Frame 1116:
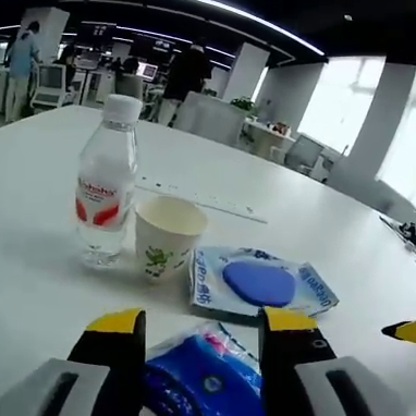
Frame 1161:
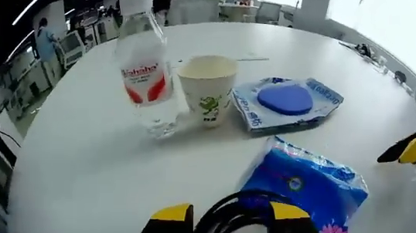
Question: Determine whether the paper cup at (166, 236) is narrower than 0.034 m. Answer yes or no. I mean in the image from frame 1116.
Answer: no

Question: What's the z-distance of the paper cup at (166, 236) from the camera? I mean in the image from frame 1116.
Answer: 0.201 m

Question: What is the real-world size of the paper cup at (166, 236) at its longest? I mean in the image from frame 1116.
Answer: 0.087 m

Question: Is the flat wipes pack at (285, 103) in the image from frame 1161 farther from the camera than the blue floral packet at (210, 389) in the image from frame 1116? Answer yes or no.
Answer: yes

